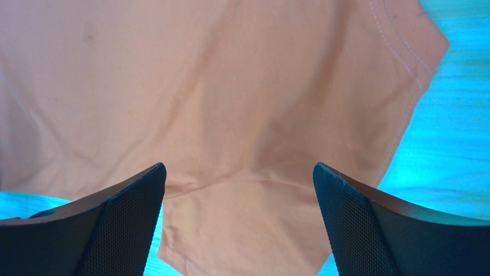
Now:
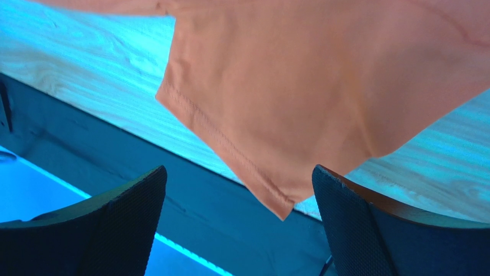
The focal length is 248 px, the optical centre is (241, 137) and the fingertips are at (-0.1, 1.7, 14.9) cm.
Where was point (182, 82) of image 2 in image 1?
[174, 241]
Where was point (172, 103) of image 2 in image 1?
[169, 258]
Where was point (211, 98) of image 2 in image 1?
[196, 249]
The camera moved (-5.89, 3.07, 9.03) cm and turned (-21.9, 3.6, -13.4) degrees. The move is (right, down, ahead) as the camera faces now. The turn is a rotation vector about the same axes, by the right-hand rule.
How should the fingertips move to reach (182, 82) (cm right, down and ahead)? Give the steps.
In image 1: (174, 241)
Lens distortion: small
With the camera's turn undone = (174, 241) rotated by (21.9, -3.6, 13.4) degrees = (152, 124)
Shift in y = 124 - 82 = 42 px
Pixels from centre = 124 - 137 = -13 px
Depth = (focal length · move down - pixels from centre · move ahead) / shift = (248 · 3.07 - (-13) · 9.03) / 42 = (761.36 - (-117.39)) / 42 = 878.75 / 42 = 20.9 cm
Right of the camera = (x - centre x) · depth / focal length = (182 - 241) · 20.9 / 248 = -5.0 cm
Down from the camera = (y - centre y) · depth / focal length = (82 - 137) · 20.9 / 248 = -4.6 cm
From the fingertips = (right, down, depth) - fingertips = (-5.0, -4.6, 20.9) - (-0.1, 1.7, 14.9) = (-4.9, -6.3, 6.0) cm
Between the fingers? no
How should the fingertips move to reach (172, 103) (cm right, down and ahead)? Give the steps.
In image 1: (169, 258)
Lens distortion: small
With the camera's turn undone = (169, 258) rotated by (21.9, -3.6, 13.4) degrees = (145, 137)
Shift in y = 137 - 103 = 34 px
Pixels from centre = 137 - 137 = 0 px
Depth = (focal length · move down - pixels from centre · move ahead) / shift = (248 · 3.07 - 0 · 9.03) / 34 = (761.36 - 0) / 34 = 761.36 / 34 = 22.4 cm
Right of the camera = (x - centre x) · depth / focal length = (172 - 241) · 22.4 / 248 = -6.2 cm
Down from the camera = (y - centre y) · depth / focal length = (103 - 137) · 22.4 / 248 = -3.1 cm
From the fingertips = (right, down, depth) - fingertips = (-6.2, -3.1, 22.4) - (-0.1, 1.7, 14.9) = (-6.1, -4.8, 7.5) cm
Between the fingers? no
